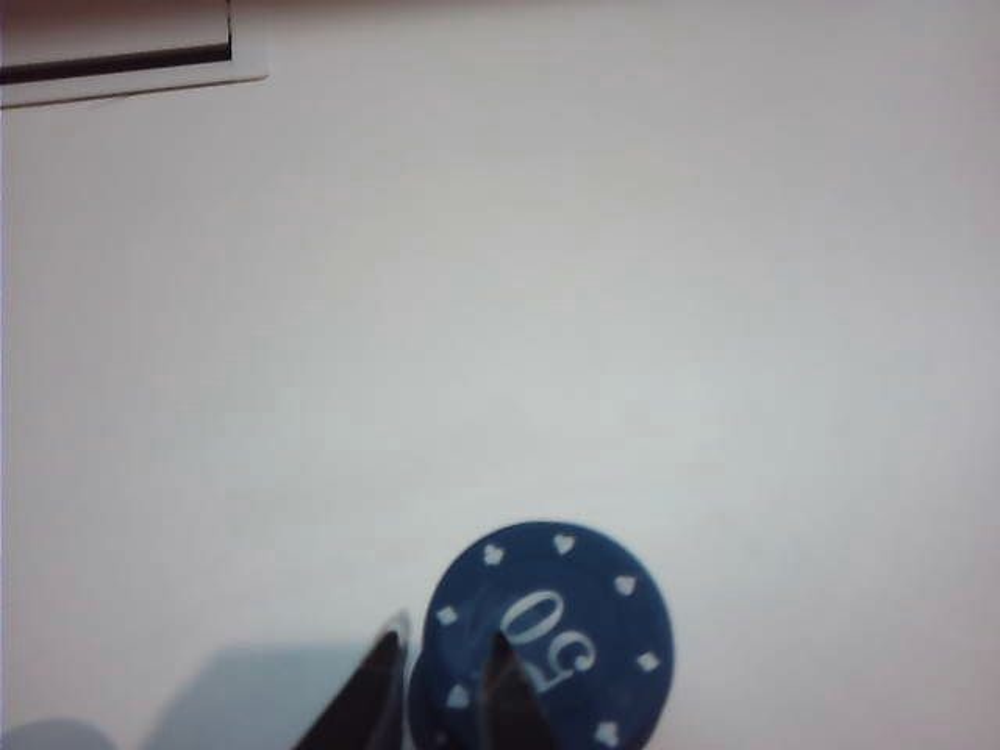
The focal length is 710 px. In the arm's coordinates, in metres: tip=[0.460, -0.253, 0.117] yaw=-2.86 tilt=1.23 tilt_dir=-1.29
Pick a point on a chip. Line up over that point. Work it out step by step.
Chip: pixel (550, 633)
Where the gripper would land: (451, 698)
Error right in the picture ≈ 0.015 m
Error up in the picture ≈ 0.010 m
Picture right, in the arm's axes = (cos(yaw), sin(yaw)) = (cos(-2.86), sin(-2.86)) = (-0.961, -0.278)
Picture up, in the arm's axes = (-sin(yaw), cos(yaw)) = (0.278, -0.961)
Move = error right * picture right + error up * picture up = 0.015 * (-0.961, -0.278) + 0.010 * (0.278, -0.961) = (-0.012, -0.014) m
Goal = tip + move = (0.460, -0.253) + (-0.012, -0.014) = (0.448, -0.267) m
Distance to move = sqrt((-0.012)^2 + (-0.014)^2) = 0.018 m
Already lined up (within 0.02 m)? 0.018 < 0.02, so yes
